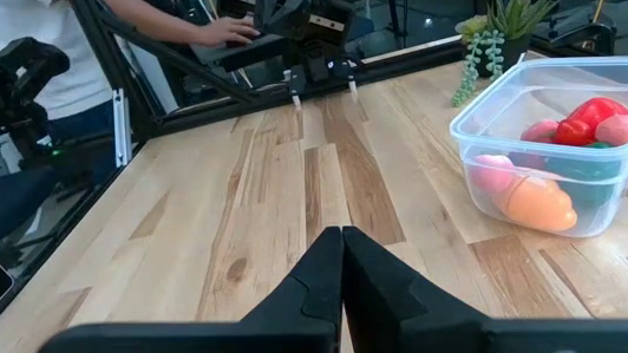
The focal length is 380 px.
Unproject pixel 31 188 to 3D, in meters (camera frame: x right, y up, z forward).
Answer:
(-1.215, -0.051, 1.624)

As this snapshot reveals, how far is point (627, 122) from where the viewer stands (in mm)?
293

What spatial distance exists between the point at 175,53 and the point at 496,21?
20.94 inches

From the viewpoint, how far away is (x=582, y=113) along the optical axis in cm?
32.7

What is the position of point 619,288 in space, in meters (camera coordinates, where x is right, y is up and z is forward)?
(0.194, -0.071, 0.245)

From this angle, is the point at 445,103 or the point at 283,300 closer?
the point at 283,300

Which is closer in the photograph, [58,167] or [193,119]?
[193,119]

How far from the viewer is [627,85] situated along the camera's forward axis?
1.118 ft

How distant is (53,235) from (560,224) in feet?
1.82

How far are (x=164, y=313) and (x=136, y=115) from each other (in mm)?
528

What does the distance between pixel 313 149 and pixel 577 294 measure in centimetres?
35.1

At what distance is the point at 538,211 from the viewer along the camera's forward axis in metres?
0.29

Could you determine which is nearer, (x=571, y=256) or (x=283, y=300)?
(x=283, y=300)

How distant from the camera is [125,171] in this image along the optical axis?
25.18 inches

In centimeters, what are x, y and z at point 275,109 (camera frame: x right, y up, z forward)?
(-7.3, 12.9, 73.6)

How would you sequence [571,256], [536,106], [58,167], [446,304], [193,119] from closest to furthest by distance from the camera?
[446,304] < [571,256] < [536,106] < [193,119] < [58,167]

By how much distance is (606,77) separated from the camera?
1.146 feet

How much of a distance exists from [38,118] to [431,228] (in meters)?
0.80

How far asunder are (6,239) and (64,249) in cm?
133.9

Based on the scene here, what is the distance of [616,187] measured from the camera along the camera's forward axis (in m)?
0.24

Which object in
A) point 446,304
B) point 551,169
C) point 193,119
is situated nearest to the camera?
point 446,304

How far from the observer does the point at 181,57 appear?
2.265ft

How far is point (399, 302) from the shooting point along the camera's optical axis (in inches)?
2.51
